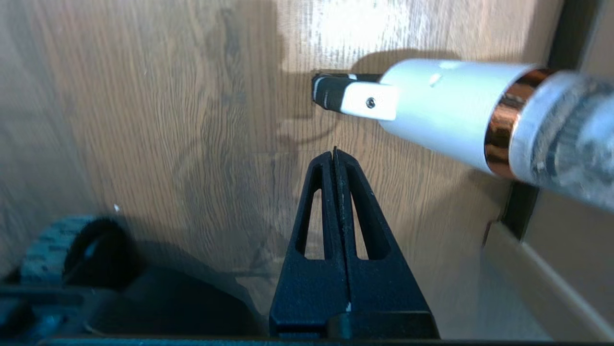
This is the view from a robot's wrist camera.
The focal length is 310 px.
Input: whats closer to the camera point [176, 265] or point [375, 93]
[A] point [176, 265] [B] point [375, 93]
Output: B
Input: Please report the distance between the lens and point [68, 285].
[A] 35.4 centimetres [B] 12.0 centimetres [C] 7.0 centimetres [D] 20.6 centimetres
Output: A
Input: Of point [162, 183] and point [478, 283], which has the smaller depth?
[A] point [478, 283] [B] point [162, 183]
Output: B
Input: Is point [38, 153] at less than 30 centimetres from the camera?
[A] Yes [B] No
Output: B
